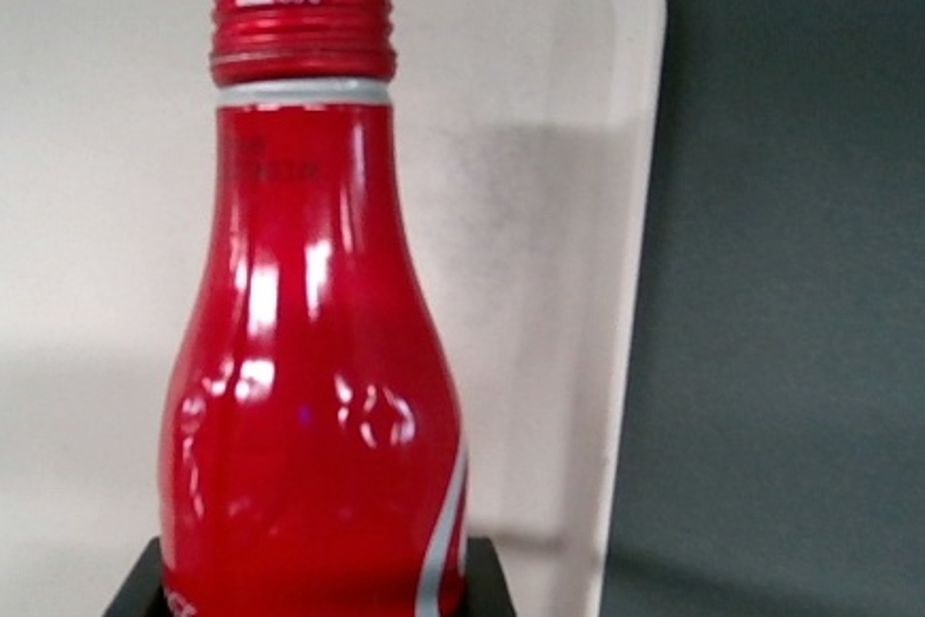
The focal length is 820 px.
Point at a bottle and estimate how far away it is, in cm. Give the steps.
Location: (313, 454)
Edges: (173, 375), (447, 375)
Apparent size = 447 − 173 = 274 px
True size ≈ 4.1 cm
Depth = focal length × true size / apparent size = 820 × 4.1 / 274 = 12.3 cm
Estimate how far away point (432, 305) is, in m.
0.21
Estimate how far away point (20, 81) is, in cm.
23.3
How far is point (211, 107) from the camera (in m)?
0.22
